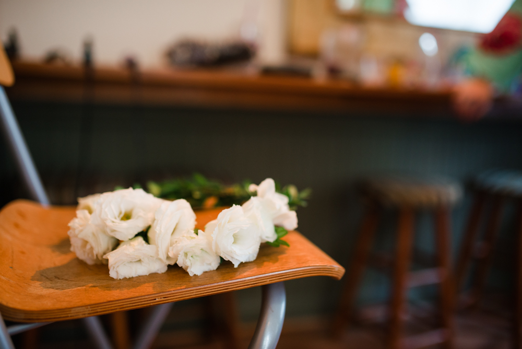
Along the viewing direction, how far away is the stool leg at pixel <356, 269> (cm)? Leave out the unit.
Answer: 115
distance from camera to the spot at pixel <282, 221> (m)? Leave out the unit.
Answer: 0.49
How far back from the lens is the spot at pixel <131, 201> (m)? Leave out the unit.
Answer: 0.46
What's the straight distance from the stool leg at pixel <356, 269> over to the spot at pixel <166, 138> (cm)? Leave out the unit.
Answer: 72
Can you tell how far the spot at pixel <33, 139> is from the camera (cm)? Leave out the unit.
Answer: 103
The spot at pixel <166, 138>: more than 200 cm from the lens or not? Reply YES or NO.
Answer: NO
